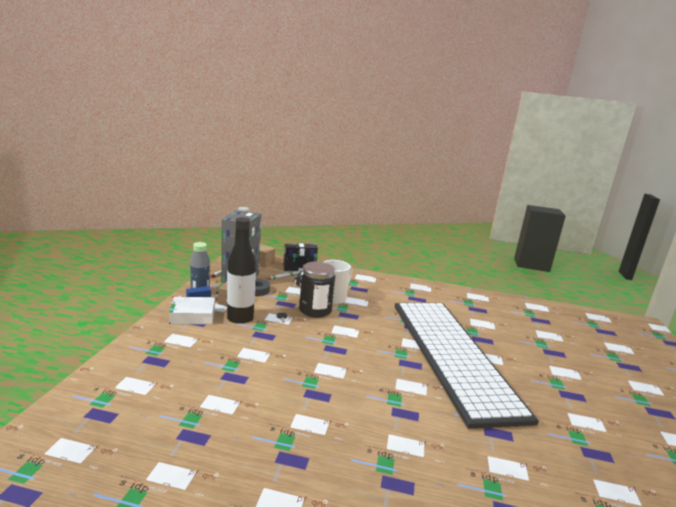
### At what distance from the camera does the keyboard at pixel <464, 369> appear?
0.927 m

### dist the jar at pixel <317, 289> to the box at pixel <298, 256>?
0.275 m

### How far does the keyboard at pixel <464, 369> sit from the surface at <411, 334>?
0.163 m

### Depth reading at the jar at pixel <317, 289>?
1.067 m

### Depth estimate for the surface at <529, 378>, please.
0.949 m

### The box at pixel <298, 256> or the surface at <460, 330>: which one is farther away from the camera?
The box at pixel <298, 256>

